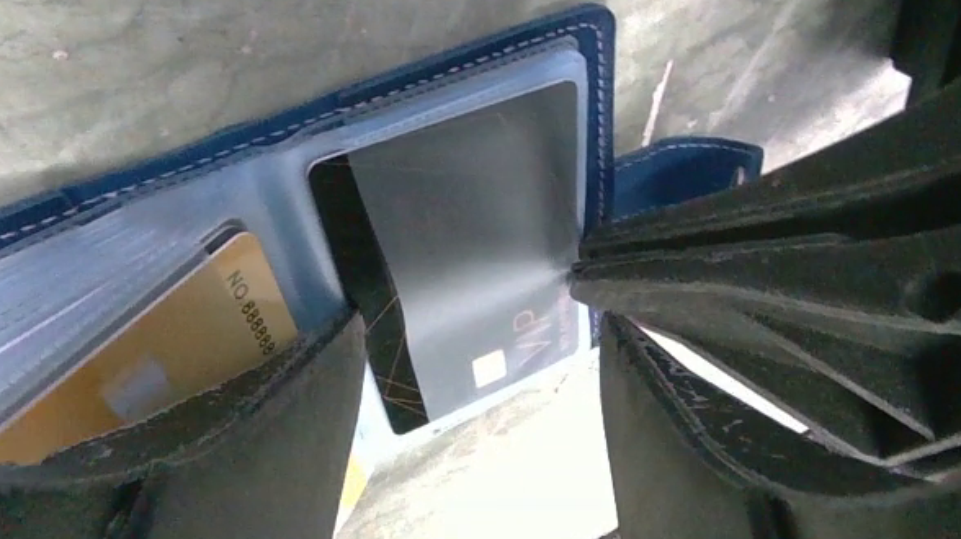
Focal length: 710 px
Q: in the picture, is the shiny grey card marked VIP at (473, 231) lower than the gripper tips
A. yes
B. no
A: B
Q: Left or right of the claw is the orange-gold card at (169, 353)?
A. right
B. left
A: B
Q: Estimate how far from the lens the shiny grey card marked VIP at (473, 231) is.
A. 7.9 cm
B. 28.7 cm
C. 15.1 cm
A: C
